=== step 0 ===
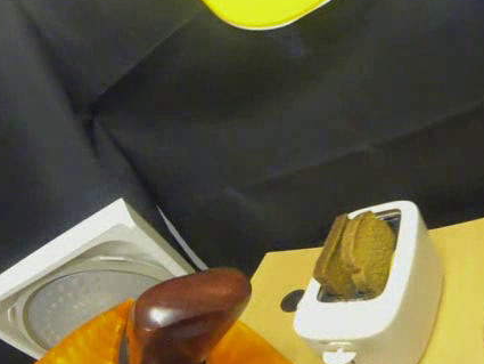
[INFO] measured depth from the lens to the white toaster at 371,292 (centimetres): 35.6
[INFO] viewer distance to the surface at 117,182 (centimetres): 75.0
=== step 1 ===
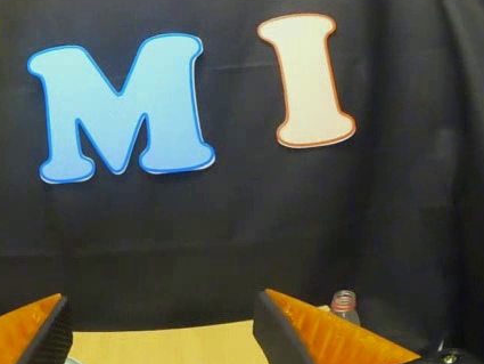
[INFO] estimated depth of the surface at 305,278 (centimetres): 79.1
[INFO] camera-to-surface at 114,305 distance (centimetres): 70.8
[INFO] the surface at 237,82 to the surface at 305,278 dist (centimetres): 49.7
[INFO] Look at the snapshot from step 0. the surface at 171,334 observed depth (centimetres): 7.3
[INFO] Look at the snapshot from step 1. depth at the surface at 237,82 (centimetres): 70.1
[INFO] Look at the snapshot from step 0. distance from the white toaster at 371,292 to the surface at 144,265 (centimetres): 23.7
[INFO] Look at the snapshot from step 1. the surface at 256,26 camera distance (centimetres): 69.6
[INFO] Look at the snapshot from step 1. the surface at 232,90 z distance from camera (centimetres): 70.1
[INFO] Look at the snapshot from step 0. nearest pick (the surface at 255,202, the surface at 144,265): surface at 144,265
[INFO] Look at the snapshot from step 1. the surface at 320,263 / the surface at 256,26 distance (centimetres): 59.2
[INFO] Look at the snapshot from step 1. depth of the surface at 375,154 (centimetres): 77.5
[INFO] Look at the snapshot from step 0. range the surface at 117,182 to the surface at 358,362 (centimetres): 61.1
